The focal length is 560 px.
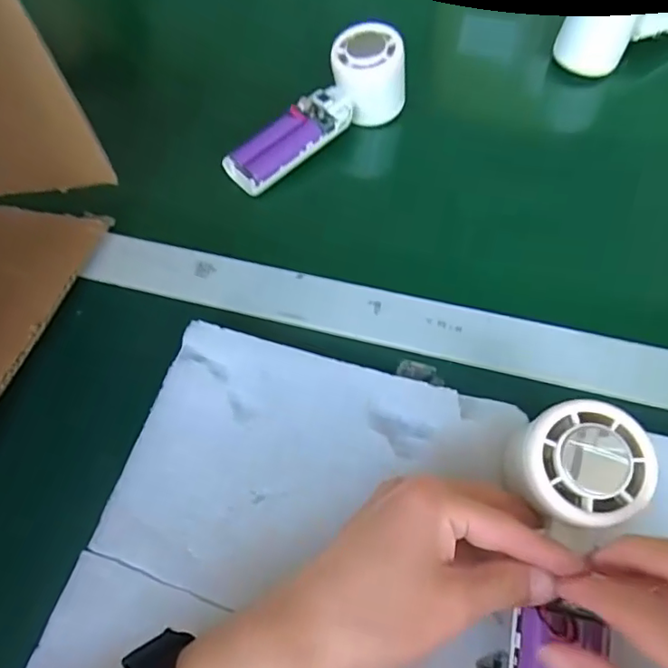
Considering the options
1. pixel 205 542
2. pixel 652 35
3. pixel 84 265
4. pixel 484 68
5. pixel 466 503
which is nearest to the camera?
pixel 466 503

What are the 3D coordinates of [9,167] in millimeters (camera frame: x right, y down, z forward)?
(-235, -120, 403)

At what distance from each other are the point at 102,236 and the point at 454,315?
0.25 m

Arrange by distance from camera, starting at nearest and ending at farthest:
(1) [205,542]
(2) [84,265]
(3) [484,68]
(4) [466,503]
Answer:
(4) [466,503]
(1) [205,542]
(2) [84,265]
(3) [484,68]

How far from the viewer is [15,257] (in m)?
0.38

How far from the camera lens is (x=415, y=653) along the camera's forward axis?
0.21 meters

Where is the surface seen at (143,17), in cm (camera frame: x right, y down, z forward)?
(-42.1, -69.9, 123.3)

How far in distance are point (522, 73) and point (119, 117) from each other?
107.0cm

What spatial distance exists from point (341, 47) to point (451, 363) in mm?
268

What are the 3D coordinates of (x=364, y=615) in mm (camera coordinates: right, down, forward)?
(12, 107, 213)

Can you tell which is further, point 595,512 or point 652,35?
point 652,35

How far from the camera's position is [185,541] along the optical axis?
288 mm

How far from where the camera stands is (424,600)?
217 millimetres

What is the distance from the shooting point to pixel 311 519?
29.4 cm

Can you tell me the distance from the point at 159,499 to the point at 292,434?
0.261 ft

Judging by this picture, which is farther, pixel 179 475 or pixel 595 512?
pixel 179 475

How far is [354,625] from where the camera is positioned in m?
0.21

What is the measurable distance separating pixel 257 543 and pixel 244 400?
0.264 feet

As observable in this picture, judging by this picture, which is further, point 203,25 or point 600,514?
point 203,25

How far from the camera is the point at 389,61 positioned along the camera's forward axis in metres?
0.43

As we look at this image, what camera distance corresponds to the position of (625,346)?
35.7cm

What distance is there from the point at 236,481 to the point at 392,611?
4.75 inches

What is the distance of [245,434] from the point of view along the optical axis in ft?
1.04
